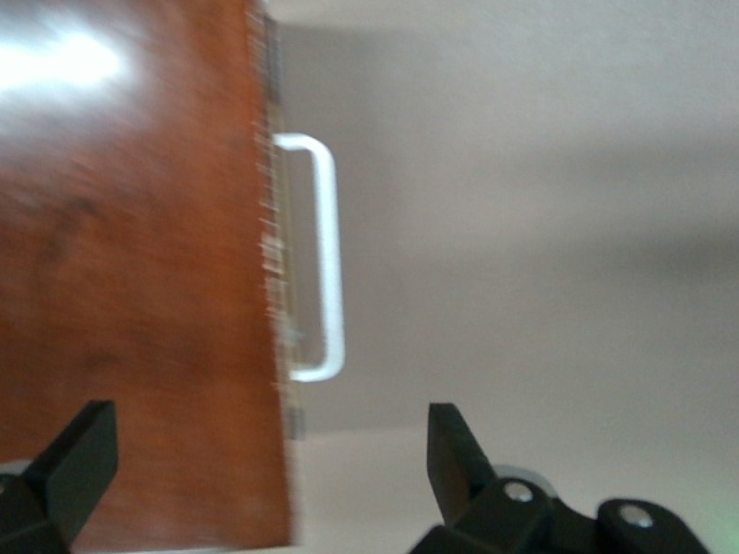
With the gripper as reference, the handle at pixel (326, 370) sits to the right.
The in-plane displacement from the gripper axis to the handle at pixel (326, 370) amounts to 3 cm to the right and 11 cm down.
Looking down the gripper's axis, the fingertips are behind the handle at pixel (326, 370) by 36 cm.
